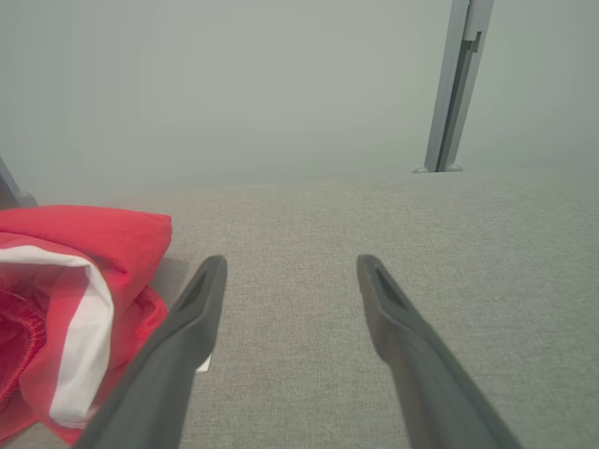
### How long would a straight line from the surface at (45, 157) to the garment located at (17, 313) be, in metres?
Approx. 0.691 m

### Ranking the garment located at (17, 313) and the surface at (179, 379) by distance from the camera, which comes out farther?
The garment located at (17, 313)

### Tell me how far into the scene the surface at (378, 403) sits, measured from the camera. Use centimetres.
Approx. 19.1 cm

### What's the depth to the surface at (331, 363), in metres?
Approx. 0.214 m

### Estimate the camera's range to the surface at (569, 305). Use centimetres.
Approx. 23.7 cm

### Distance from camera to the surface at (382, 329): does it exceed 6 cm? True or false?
True

